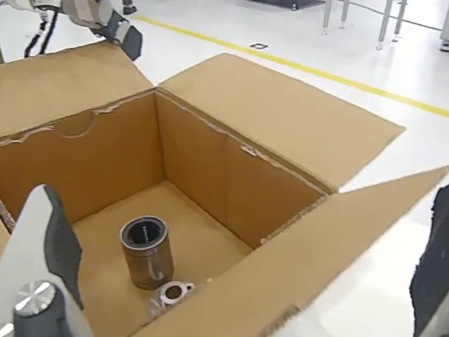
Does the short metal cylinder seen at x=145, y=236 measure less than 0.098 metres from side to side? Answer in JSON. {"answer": true}
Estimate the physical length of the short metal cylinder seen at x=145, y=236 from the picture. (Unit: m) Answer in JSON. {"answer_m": 0.08}
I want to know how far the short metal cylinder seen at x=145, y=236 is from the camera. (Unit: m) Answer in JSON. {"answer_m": 0.43}
